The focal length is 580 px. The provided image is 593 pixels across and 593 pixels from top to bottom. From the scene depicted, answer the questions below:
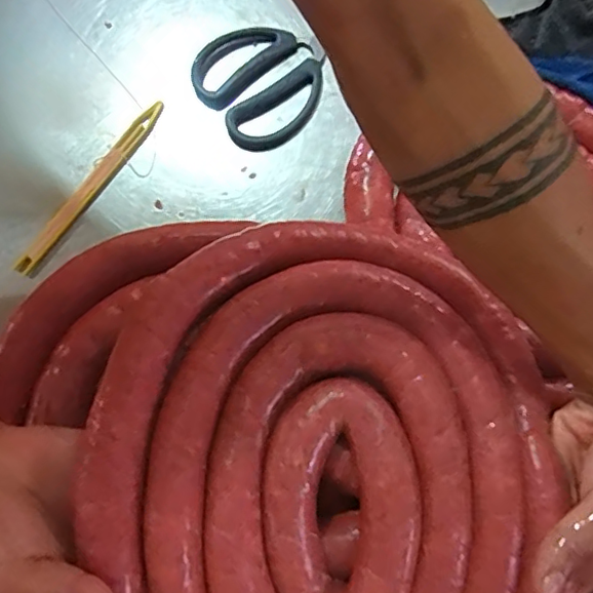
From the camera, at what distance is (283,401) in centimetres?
34.2

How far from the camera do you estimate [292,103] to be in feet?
1.594

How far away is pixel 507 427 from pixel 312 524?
0.130 metres

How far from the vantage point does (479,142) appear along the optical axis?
0.865 ft

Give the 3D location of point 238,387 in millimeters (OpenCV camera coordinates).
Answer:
(-35, 54, 345)

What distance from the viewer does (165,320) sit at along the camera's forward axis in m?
0.345

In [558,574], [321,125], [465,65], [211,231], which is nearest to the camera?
[465,65]

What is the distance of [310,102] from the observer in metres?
0.487

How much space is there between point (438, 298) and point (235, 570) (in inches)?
8.01

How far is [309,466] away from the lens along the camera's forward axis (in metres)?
0.329

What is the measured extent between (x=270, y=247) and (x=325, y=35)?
0.503 feet

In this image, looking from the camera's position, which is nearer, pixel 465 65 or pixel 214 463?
pixel 465 65

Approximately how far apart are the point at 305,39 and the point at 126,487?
0.386 metres

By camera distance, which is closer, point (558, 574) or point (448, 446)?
point (558, 574)

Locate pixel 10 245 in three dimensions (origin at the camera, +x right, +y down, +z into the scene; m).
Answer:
(-0.233, -0.041, 0.470)

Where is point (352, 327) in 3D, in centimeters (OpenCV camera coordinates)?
(3.5, 1.9, 35.7)

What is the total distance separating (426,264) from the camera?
0.393m

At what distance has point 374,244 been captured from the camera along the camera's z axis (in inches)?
15.53

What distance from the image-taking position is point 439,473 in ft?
1.082

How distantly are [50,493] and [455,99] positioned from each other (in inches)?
11.75

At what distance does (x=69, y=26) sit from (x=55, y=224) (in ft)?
0.598

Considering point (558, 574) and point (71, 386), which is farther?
point (71, 386)

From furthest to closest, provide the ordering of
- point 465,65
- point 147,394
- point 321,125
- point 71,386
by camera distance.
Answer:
point 321,125, point 71,386, point 147,394, point 465,65
